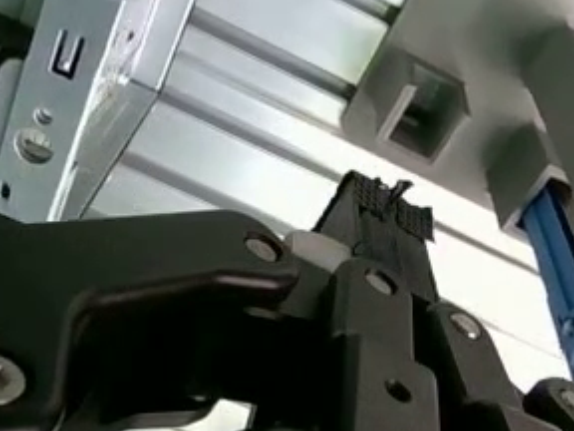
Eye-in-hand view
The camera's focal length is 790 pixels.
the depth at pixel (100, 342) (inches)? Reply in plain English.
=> I'd say 3.6 in.
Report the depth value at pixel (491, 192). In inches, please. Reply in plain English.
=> Estimated at 14.5 in.
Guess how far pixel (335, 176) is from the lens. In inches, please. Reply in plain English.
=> Roughly 15.3 in from the viewpoint.
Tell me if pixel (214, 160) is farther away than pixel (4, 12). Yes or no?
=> Yes.
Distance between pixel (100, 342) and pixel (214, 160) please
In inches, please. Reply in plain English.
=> It comes to 11.8 in.
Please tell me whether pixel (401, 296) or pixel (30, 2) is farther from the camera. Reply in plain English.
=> It would be pixel (30, 2).
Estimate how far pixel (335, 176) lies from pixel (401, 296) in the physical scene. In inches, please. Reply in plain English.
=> About 10.5 in.
